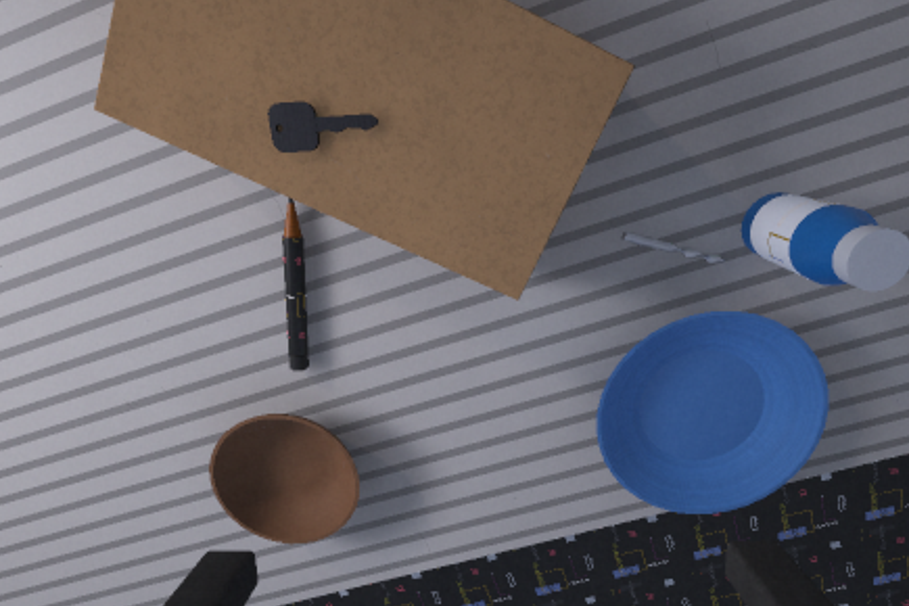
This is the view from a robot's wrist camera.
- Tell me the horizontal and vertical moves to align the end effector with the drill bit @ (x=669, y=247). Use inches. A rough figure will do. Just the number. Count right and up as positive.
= (5, 2)
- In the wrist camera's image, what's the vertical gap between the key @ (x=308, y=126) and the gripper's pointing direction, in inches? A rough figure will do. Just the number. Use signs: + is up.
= 4
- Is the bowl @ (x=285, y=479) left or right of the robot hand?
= left
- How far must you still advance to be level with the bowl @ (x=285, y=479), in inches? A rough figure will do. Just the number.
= 13
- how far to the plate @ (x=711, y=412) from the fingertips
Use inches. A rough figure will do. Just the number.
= 14
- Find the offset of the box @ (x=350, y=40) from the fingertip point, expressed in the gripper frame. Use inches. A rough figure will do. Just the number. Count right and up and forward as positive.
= (-3, 6, 9)
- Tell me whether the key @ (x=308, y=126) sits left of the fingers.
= yep
